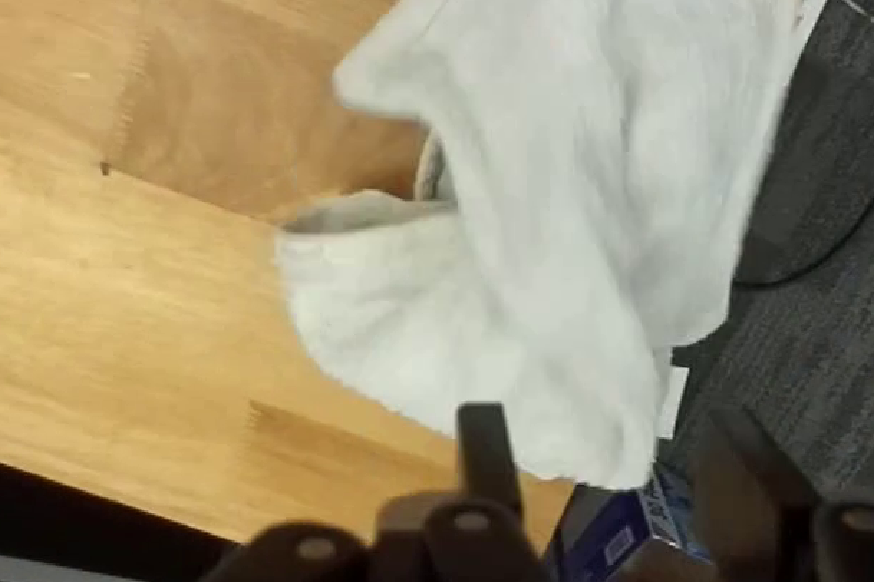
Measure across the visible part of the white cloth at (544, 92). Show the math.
Real size ≈ 15.0 cm
Edge pixels: (371, 33), (763, 168)
Apparent size = √((763 − 371)² + (168 − 33)²) = 415 px
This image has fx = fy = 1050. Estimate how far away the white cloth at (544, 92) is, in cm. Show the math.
Distance = focal length × real size / apparent size = 1050 × 15.0 / 415 = 38.0 cm
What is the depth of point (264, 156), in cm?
42.0
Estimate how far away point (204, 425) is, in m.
0.466
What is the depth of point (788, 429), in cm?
155.0
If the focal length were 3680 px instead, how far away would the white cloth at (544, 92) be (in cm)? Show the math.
Distance = focal length × real size / apparent size = 3680 × 15.0 / 415 = 133.0 cm
